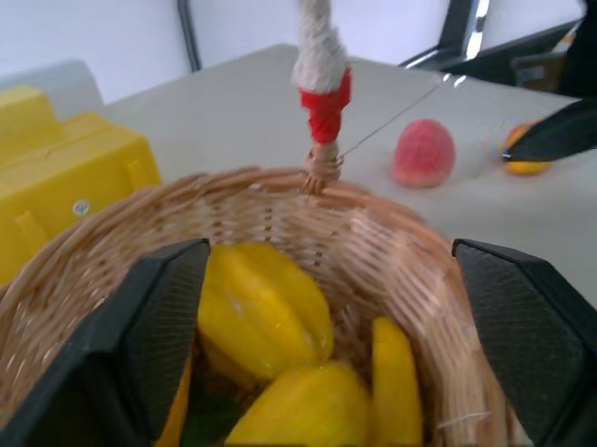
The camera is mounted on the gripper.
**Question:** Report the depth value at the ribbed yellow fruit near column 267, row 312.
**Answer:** That's 18.6 cm.

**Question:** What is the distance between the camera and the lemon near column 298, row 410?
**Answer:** I'd estimate 15.0 cm.

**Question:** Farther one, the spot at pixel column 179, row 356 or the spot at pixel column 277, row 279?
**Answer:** The spot at pixel column 277, row 279 is the more distant one.

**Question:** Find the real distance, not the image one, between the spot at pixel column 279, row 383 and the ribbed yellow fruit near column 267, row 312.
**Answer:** Around 3.4 cm.

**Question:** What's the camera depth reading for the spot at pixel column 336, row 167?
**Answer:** Looks like 19.2 cm.

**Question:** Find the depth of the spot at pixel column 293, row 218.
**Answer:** About 22.4 cm from the camera.

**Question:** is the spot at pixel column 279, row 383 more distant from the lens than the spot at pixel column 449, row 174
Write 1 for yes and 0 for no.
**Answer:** 0

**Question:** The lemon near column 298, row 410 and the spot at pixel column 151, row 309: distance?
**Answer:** approx 10.6 cm

